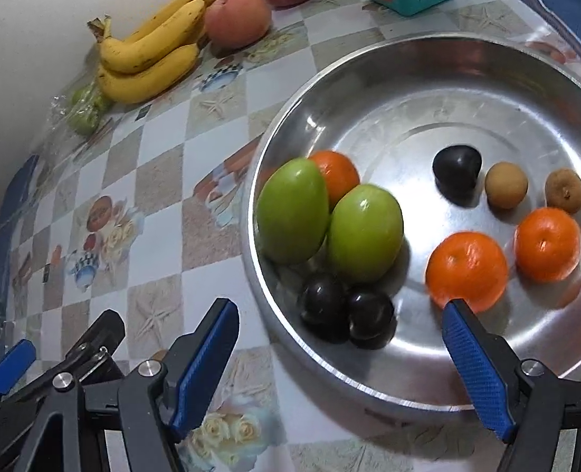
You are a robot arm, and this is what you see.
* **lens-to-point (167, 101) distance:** 32.8 centimetres.
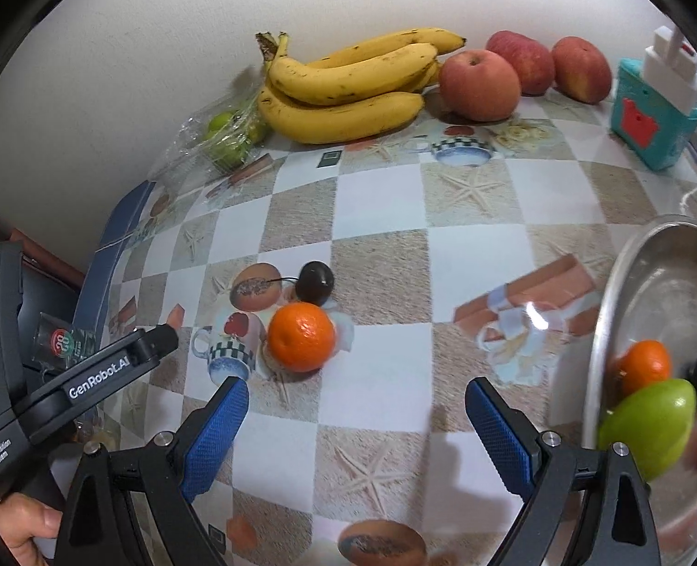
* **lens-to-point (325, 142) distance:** 24.6 centimetres.
